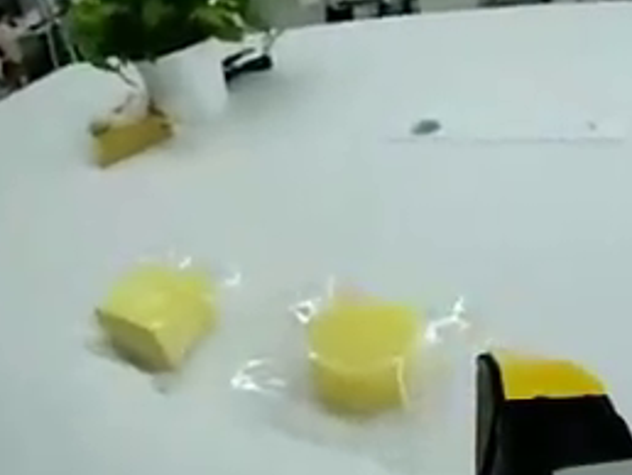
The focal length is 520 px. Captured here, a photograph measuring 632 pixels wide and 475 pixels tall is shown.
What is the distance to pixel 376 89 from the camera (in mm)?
797

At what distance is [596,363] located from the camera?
1.001 ft

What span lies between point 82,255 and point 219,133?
32.2cm

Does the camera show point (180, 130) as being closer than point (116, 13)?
No

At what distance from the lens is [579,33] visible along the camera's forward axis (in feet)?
2.583

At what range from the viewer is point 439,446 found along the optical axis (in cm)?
29.4

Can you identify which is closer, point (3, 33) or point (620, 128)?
point (620, 128)

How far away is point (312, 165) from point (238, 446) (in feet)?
1.268

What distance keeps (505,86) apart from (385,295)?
1.398 feet

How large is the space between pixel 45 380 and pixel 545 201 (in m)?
0.480

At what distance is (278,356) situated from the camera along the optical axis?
0.390 metres

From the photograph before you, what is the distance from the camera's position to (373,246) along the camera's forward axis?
0.477 meters

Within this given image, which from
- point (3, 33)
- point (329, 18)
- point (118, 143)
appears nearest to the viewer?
point (118, 143)

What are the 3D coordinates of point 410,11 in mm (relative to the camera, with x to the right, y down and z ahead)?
(671, -1470, 3179)

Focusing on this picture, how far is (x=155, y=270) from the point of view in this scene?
17.54 inches

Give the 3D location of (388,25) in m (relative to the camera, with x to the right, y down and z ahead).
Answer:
(0.176, -0.471, 1.100)

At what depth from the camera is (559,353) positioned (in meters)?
0.323

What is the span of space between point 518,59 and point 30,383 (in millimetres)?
793

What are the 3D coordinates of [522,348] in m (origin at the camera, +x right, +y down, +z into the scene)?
(0.145, 0.082, 0.337)

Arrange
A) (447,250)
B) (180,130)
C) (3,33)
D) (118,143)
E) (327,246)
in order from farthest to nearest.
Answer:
(3,33) > (180,130) > (118,143) > (327,246) > (447,250)

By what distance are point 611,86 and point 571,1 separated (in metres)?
2.384

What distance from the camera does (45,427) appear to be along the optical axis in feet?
1.174

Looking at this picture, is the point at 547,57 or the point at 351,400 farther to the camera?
the point at 547,57
